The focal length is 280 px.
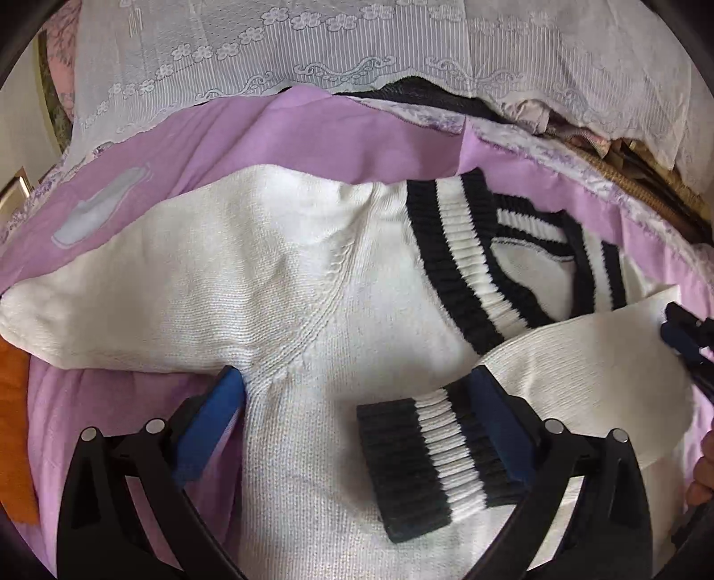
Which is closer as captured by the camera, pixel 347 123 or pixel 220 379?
pixel 220 379

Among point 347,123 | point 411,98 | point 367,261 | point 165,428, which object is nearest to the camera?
point 165,428

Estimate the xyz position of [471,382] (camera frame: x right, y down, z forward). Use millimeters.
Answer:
(50, 39, 106)

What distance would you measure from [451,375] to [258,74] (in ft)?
1.865

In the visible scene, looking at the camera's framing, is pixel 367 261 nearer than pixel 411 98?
Yes

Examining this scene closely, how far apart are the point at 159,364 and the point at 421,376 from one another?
12.8cm

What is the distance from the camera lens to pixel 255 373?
0.364ft

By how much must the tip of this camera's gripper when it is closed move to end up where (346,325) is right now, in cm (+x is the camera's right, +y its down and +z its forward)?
(-0.4, -1.8, 0.4)

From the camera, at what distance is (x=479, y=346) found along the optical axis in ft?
0.446

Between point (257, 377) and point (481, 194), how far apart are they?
201 millimetres

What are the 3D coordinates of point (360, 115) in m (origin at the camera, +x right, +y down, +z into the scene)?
(0.007, -0.226, 0.299)

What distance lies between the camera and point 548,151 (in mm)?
271

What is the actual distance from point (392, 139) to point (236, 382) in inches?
11.33

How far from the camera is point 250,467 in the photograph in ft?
0.291

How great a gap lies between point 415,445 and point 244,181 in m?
0.188

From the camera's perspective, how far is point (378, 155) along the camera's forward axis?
254 mm

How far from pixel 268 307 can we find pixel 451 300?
101mm

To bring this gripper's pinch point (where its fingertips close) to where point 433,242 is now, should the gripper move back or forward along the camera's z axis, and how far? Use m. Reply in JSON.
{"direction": "forward", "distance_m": 0.045}

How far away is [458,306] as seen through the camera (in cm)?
15.1

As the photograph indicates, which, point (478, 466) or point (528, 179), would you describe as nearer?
point (478, 466)

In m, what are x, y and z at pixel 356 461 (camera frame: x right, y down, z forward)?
(0.001, 0.071, 0.100)

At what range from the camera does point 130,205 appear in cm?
19.5

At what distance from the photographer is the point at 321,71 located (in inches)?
14.48

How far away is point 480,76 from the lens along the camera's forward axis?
320 mm

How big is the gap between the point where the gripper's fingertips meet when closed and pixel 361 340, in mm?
12

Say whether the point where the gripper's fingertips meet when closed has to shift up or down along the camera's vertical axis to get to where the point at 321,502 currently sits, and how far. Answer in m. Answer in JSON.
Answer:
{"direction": "down", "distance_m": 0.051}

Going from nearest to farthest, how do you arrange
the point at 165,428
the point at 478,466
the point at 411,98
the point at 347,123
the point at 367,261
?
the point at 165,428, the point at 478,466, the point at 367,261, the point at 347,123, the point at 411,98
